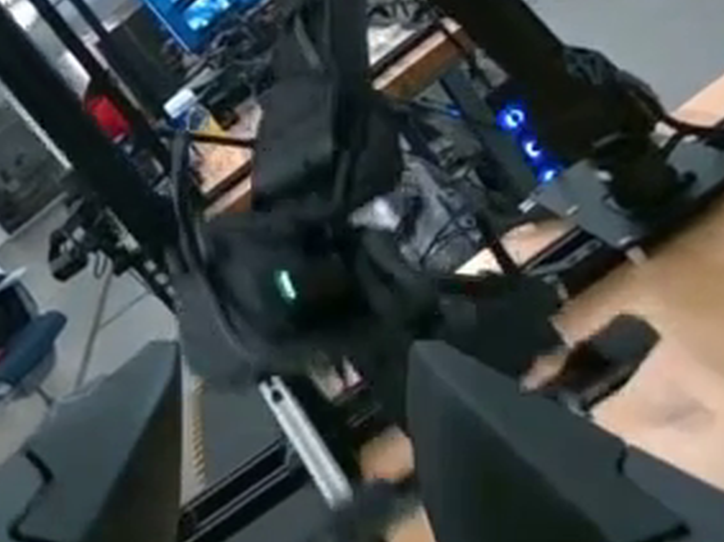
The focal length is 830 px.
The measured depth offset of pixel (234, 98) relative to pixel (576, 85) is 77.9 inches.
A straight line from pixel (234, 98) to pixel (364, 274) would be 93.7 inches long.
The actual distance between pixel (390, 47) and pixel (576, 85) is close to 58.5 inches.
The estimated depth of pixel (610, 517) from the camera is 2.7 inches.
